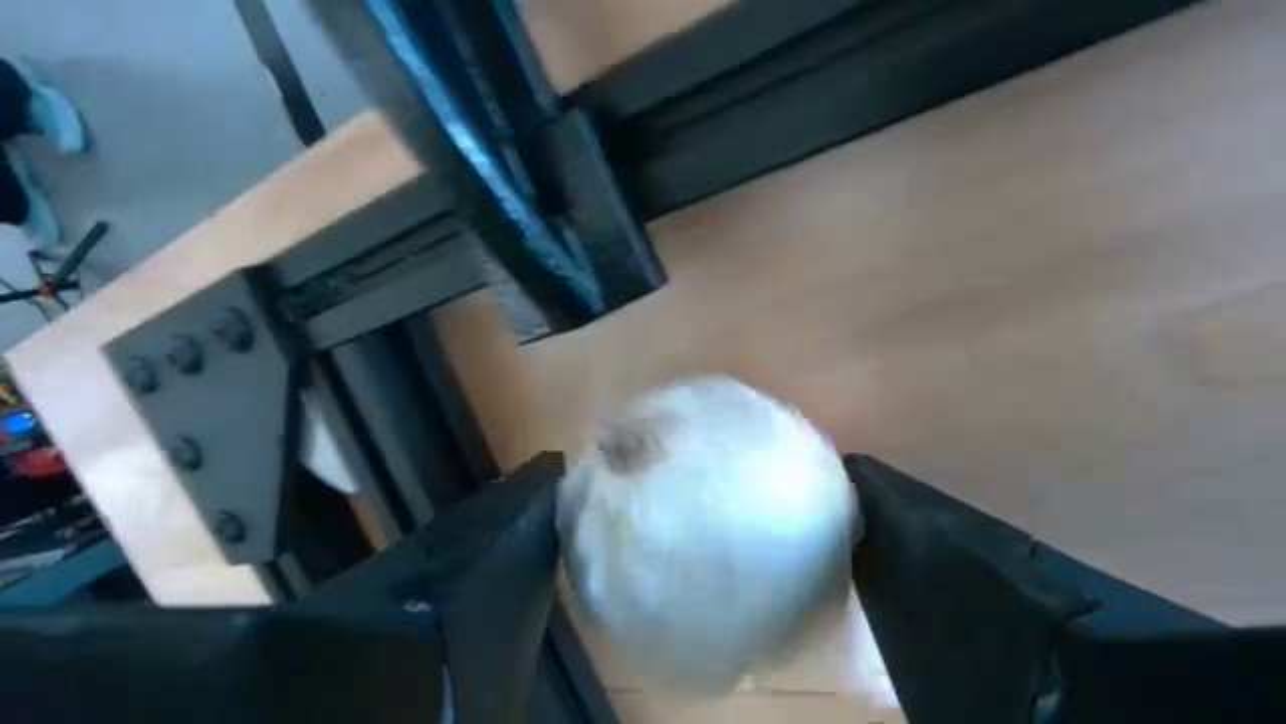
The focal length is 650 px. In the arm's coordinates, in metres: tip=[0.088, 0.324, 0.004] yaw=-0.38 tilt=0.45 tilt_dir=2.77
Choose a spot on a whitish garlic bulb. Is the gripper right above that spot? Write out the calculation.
Whitish garlic bulb: at (708, 515)
Where the gripper would land: (709, 482)
Gap right in the image ≈ 0.009 m
Gap up in the image ≈ 0.010 m (measured in the arm's xy plane; from this camera angle, the point appears below the landing spot)
Image right, in the arm's axes = (cos(yaw), sin(yaw)) = (cos(-0.38), sin(-0.38)) = (0.929, -0.371)
Image up, in the arm's axes = (-sin(yaw), cos(yaw)) = (0.371, 0.929)
Move = gap right × image right + gap up × image up = 0.009 × (0.929, -0.371) + 0.010 × (0.371, 0.929) = (0.012, 0.006) m
New position = tip + move = (0.088, 0.324) + (0.012, 0.006) = (0.100, 0.330) m
Distance to move = √(0.012² + 0.006²) = 0.013 m
Lined up (within 0.02 m)? 0.013 < 0.02, so yes
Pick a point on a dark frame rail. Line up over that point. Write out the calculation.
Dark frame rail: at (511, 163)
Where the gripper would land: (709, 482)
Gap right in the image ≈ -0.020 m
Gap up in the image ≈ 0.052 m
Image right, in the arm's axes = (cos(yaw), sin(yaw)) = (cos(-0.38), sin(-0.38)) = (0.929, -0.371)
Image up, in the arm's axes = (-sin(yaw), cos(yaw)) = (0.371, 0.929)
Move = gap right × image right + gap up × image up = -0.020 × (0.929, -0.371) + 0.052 × (0.371, 0.929) = (0.001, 0.056) m
New position = tip + move = (0.088, 0.324) + (0.001, 0.056) = (0.089, 0.380) m
Distance to move = √(0.001² + 0.056²) = 0.056 m
Lined up before moving (within 0.02 m)? 0.056 ≥ 0.02, so no
